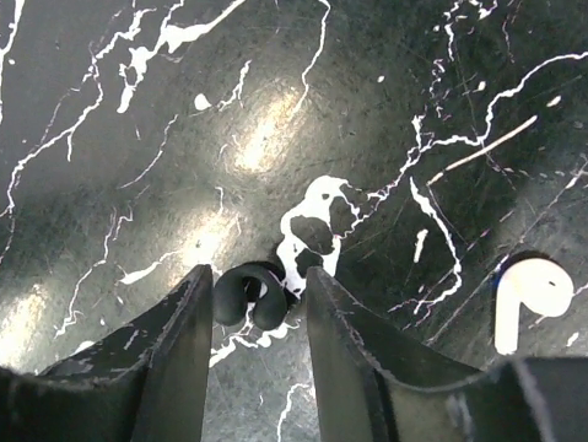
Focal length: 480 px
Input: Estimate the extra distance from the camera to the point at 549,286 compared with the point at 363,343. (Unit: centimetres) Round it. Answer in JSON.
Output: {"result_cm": 5}
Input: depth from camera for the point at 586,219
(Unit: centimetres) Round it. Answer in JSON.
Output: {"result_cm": 14}
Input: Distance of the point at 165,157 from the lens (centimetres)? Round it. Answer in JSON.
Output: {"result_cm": 18}
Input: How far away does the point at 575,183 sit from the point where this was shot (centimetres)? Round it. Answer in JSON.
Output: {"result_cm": 14}
